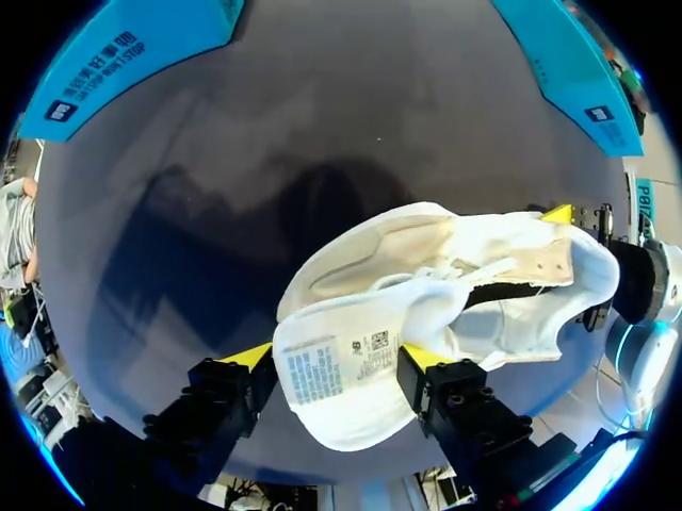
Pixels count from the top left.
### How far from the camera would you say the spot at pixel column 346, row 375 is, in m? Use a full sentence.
The camera sees the spot at pixel column 346, row 375 at a depth of 0.094 meters.

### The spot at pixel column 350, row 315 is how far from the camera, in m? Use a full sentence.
In camera coordinates, the spot at pixel column 350, row 315 has a depth of 0.092 meters.

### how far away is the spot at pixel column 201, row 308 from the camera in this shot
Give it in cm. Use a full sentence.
From where the picture was taken, the spot at pixel column 201, row 308 is about 17.4 centimeters away.

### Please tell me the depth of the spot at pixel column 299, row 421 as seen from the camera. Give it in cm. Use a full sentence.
The estimated depth of the spot at pixel column 299, row 421 from the camera is 20.7 centimeters.

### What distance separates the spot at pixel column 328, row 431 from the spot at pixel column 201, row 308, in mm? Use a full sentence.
distance from the spot at pixel column 328, row 431 to the spot at pixel column 201, row 308 is roughly 151 millimeters

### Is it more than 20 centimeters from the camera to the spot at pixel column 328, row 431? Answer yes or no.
No

